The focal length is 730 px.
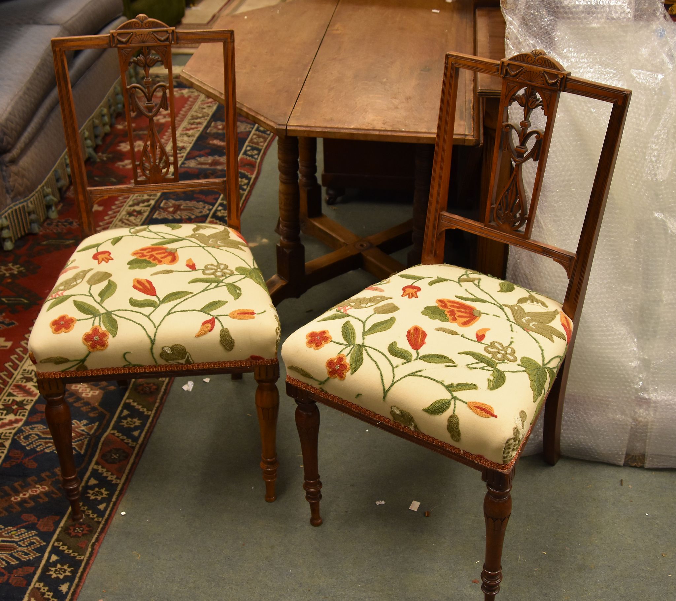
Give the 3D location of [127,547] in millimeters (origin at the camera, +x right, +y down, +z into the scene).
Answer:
(-454, 535, 1583)

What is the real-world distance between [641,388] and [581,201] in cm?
47

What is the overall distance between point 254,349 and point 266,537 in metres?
0.45

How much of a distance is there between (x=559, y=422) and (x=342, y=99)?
0.93 meters

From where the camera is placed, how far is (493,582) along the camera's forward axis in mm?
1369

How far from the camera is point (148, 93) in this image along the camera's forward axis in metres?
1.63

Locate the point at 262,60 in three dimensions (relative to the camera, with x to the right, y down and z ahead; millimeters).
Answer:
(-206, -657, 2004)

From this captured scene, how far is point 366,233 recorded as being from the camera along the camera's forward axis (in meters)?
2.63

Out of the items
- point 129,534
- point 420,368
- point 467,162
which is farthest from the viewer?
point 467,162

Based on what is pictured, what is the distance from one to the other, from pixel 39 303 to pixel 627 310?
170 cm

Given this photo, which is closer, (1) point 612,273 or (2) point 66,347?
(2) point 66,347

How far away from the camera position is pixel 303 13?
2285 millimetres

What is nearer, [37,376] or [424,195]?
[37,376]

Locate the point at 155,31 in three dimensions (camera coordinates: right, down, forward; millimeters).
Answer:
(-397, -585, 1595)

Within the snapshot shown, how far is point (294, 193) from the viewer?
2.07 m

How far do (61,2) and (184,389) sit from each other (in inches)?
77.0

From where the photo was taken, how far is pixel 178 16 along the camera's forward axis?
14.1ft

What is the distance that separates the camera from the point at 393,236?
242 centimetres

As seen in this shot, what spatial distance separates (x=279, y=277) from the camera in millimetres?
2219

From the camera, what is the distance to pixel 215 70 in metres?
1.95

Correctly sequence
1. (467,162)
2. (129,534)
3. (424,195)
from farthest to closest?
(467,162), (424,195), (129,534)

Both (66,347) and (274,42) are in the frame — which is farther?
(274,42)

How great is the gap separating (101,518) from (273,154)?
6.09 ft
